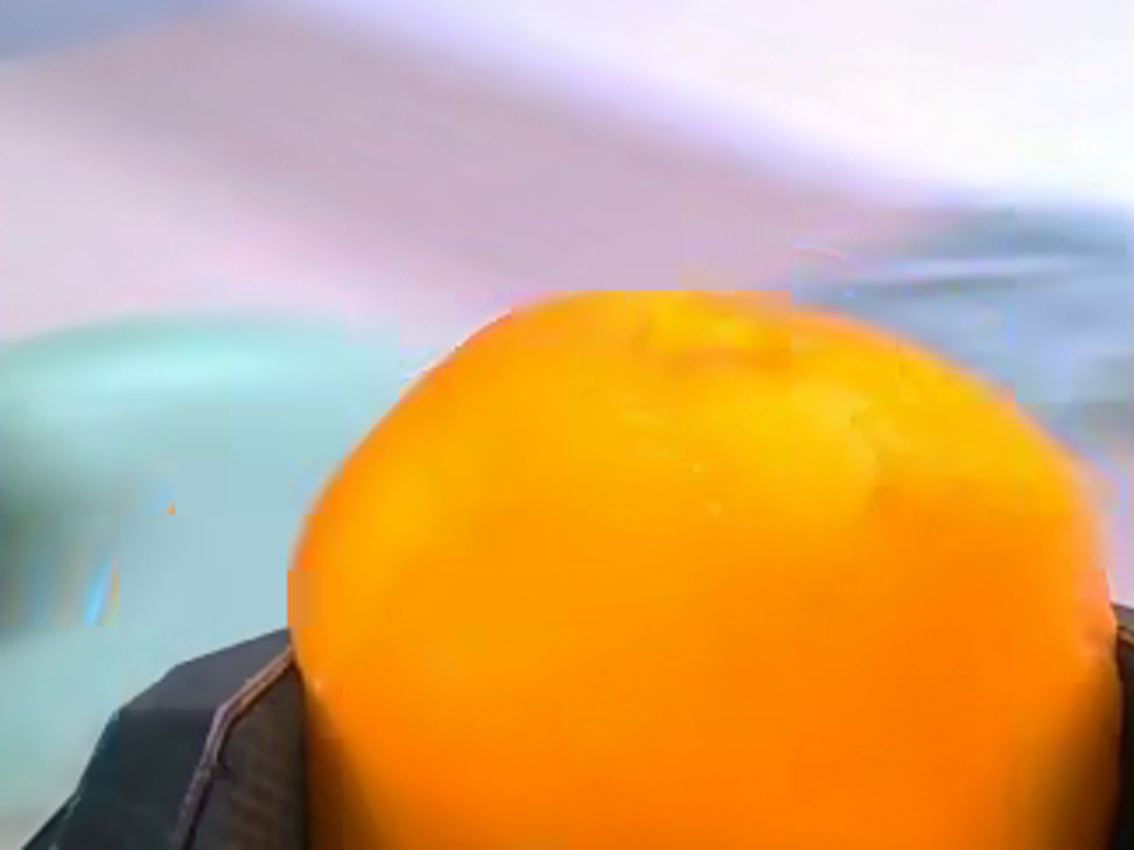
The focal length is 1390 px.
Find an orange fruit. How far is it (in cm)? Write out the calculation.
Position in the image: (701, 603)
Edges: (310, 763), (1115, 737)
Apparent size = sqrt((1115 - 310)**2 + (763 - 737)**2) = 805 px
True size ~ 5.0 cm
Distance = focal length * true size / apparent size = 1390 * 5.0 / 805 = 8.6 cm
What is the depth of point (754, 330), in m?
0.092
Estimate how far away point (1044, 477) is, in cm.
8.7
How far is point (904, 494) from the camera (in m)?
0.082
